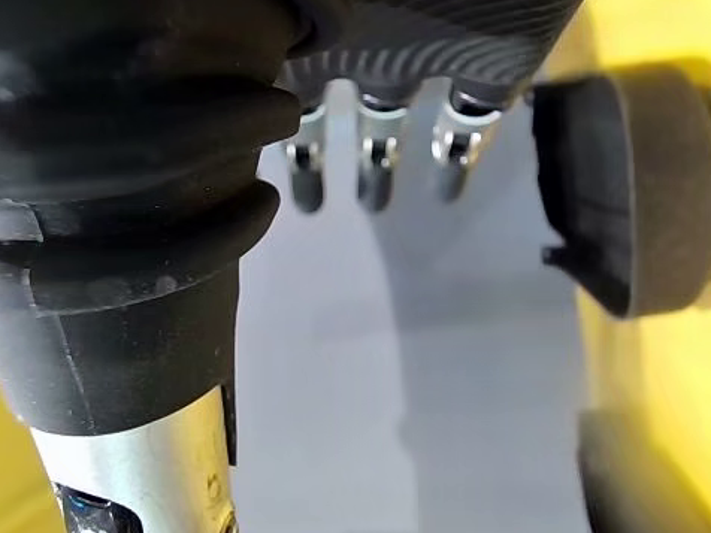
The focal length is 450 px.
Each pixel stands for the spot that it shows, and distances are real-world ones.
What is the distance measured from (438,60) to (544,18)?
0.022 meters

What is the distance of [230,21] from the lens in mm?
52

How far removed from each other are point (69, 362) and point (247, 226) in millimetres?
33

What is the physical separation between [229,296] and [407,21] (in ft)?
0.203

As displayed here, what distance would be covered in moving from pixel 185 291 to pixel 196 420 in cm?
2.7

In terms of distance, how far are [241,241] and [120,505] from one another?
0.054 meters

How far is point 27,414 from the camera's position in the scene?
2.61 inches

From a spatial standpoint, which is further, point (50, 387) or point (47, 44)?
point (50, 387)

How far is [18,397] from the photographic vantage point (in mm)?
64

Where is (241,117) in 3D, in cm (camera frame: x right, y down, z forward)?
(-1.5, -2.0, 5.9)

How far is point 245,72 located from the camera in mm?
59

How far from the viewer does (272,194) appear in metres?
0.078

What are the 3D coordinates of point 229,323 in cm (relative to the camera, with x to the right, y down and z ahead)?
(-2.2, 1.0, 7.7)

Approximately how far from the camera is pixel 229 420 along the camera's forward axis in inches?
3.40

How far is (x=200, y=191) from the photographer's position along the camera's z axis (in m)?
0.061

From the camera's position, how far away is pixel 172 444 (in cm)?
7.6

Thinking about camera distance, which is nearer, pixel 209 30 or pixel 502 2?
pixel 209 30

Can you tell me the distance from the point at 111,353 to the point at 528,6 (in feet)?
0.314

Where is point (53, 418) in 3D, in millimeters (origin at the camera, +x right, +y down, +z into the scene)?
(-48, 24, 67)

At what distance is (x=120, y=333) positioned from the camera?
6.2 centimetres

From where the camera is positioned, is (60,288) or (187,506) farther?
(187,506)
